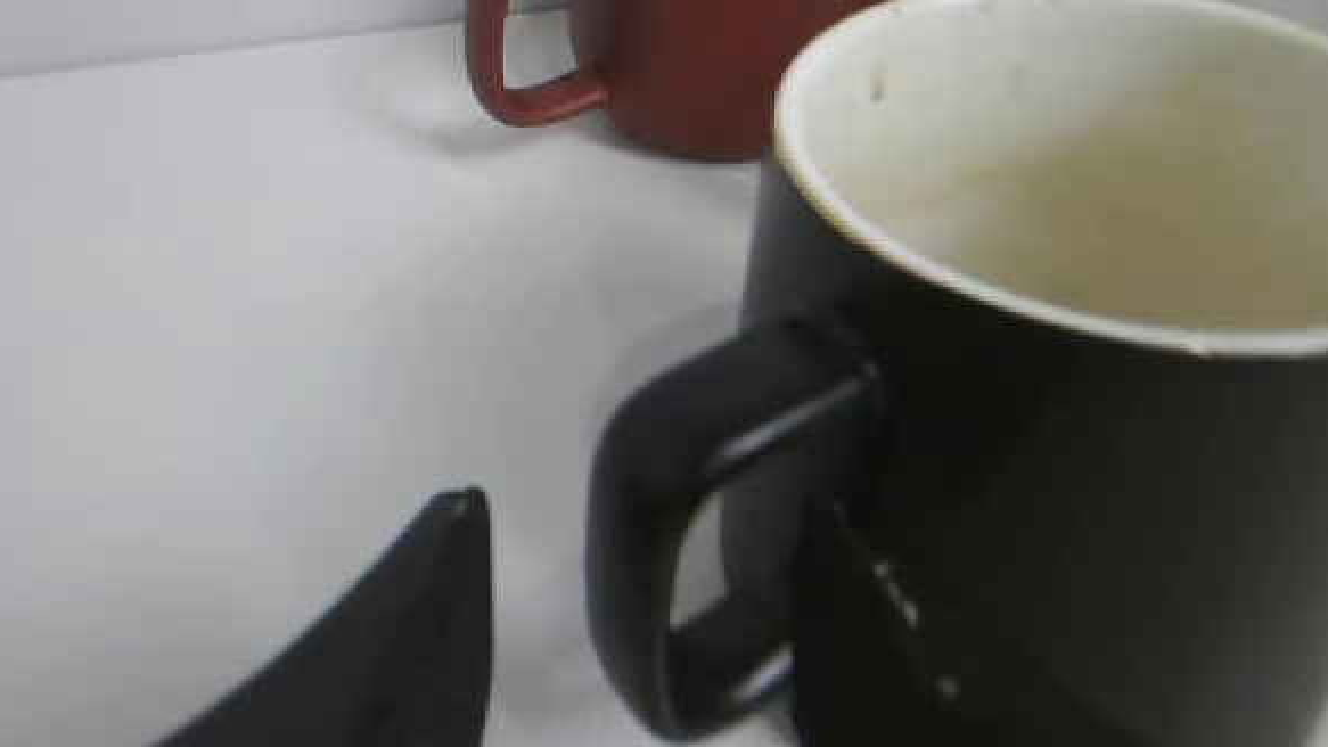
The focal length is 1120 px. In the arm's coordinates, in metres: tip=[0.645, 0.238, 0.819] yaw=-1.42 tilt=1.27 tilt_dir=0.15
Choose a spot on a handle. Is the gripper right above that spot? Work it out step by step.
Handle: pixel (673, 527)
Where the gripper would land: (636, 567)
Gap right in the image ≈ 0.004 m
Gap up in the image ≈ 0.001 m
Image right, in the arm's axes = (cos(yaw), sin(yaw)) = (cos(-1.42), sin(-1.42)) = (0.150, -0.989)
Image up, in the arm's axes = (-sin(yaw), cos(yaw)) = (0.989, 0.150)
Move = gap right · image right + gap up · image up = 0.004 · (0.150, -0.989) + 0.001 · (0.989, 0.150) = (0.002, -0.004) m
Target = tip + move = (0.645, 0.238) + (0.002, -0.004) = (0.647, 0.234) m
Length of the move = √(0.002² + (-0.004)²) = 0.004 m
Lined up (within 0.02 m)? 0.004 < 0.02, so yes
